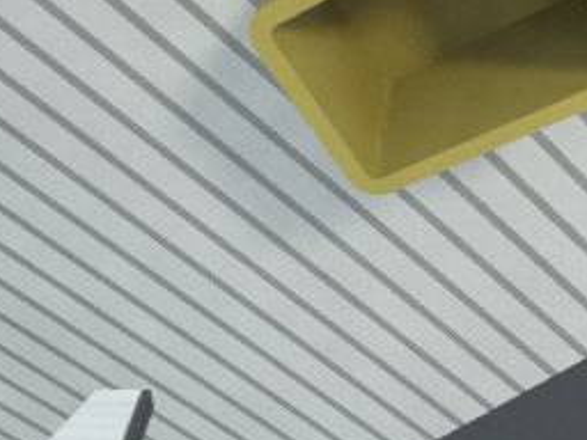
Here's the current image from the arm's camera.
* **the bin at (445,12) offset from the gripper tips along pointing direction:** 184 mm
* **the surface at (53,74) offset from the gripper tips along pointing direction:** 194 mm
* **the surface at (214,182) offset from the gripper tips along pointing direction:** 193 mm
* **the bin lateral side relative to the gripper:** Right
* **L/R offset from the fingertips to the surface at (214,182):** 84 mm to the left
